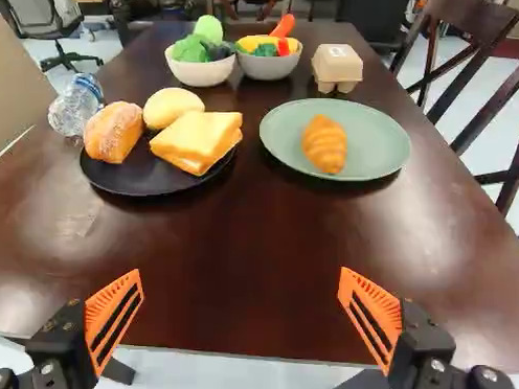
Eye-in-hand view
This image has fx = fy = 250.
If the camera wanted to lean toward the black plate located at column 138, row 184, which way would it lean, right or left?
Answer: Left.
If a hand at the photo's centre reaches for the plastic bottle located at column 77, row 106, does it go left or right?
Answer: Left.
